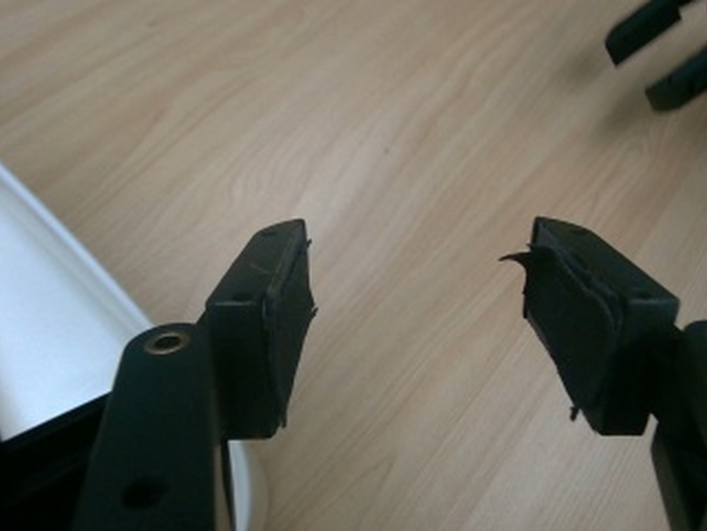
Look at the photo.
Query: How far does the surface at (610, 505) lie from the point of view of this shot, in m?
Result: I'd say 0.211 m.
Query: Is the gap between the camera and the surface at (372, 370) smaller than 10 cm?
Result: nope
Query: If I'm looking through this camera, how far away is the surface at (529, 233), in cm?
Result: Around 27.1 cm.
